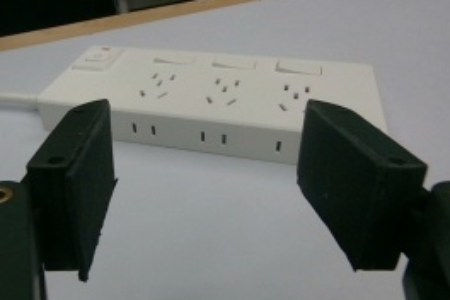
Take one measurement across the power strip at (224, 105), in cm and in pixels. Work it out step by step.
Actual size ≈ 21.0 cm
Endpoints: (43, 92), (382, 118)
Size in the image = sqrt((382 - 43)^2 + (118 - 92)^2) = 340 px
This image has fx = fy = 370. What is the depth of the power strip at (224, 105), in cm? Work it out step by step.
Depth = focal length * actual size / size in the image = 370 * 21.0 / 340 = 22.9 cm
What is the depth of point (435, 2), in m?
0.41
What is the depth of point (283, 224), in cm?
18.0
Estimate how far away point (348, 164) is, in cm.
8.5
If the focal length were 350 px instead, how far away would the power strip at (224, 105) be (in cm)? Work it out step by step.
Depth = focal length * actual size / size in the image = 350 * 21.0 / 340 = 21.6 cm
